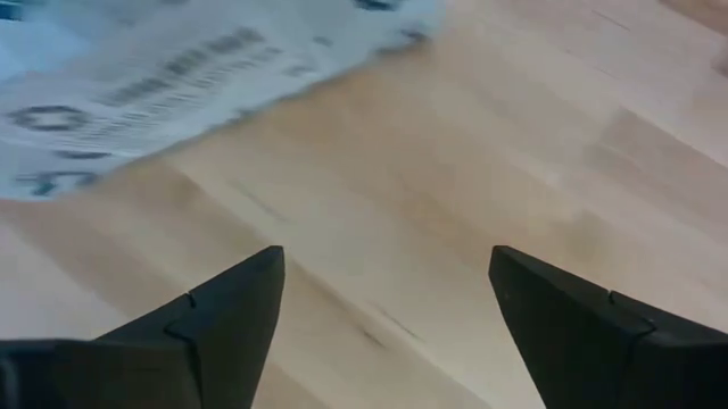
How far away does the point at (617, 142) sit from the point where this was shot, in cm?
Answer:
14.8 cm
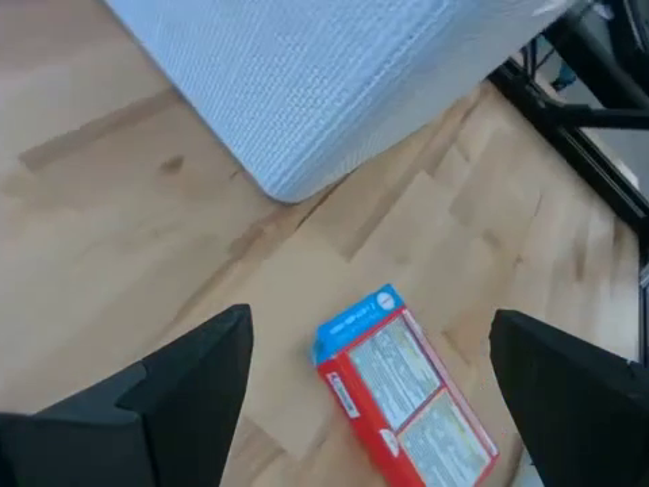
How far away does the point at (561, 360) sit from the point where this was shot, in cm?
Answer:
7.7 cm
